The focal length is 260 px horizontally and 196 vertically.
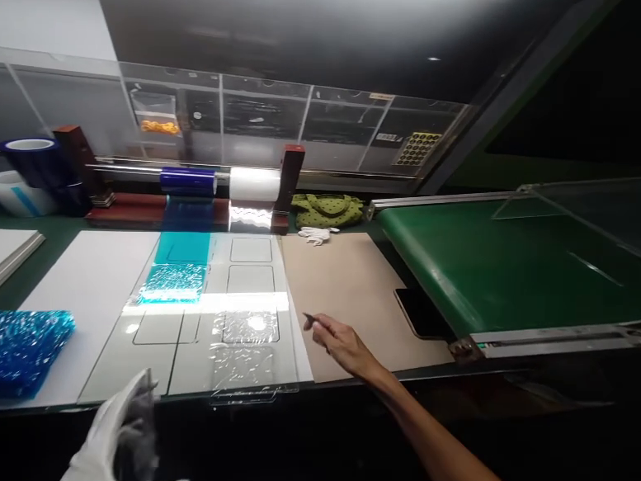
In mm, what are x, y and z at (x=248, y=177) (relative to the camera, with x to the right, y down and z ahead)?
(-187, -219, 630)

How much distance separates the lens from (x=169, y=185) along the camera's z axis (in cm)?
58.8

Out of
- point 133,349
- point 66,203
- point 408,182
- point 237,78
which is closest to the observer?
point 133,349

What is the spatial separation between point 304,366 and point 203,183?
59.0 centimetres

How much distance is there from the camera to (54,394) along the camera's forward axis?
377 millimetres

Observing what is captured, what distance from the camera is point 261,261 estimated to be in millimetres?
700

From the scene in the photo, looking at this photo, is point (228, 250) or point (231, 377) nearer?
point (231, 377)

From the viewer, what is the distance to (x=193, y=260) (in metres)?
0.628

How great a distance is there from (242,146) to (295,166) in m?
0.244

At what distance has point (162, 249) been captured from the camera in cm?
61.6

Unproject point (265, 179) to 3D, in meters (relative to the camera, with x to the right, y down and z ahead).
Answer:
(-0.146, -0.216, 0.645)

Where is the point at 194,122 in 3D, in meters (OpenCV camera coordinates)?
(-0.327, -0.408, 0.593)

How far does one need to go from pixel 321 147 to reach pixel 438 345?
0.730 m

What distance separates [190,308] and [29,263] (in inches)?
16.85

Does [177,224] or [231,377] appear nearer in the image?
[231,377]

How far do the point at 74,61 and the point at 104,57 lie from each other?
0.063m

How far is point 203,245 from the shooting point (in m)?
0.642

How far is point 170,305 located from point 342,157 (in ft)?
2.333

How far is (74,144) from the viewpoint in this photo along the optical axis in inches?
18.91

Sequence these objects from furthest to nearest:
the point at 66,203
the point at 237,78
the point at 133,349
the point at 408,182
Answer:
the point at 408,182 > the point at 66,203 > the point at 237,78 > the point at 133,349

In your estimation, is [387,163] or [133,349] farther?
[387,163]

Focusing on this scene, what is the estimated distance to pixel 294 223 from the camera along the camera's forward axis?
83.6 centimetres

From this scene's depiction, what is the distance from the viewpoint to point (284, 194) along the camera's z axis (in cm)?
69.3
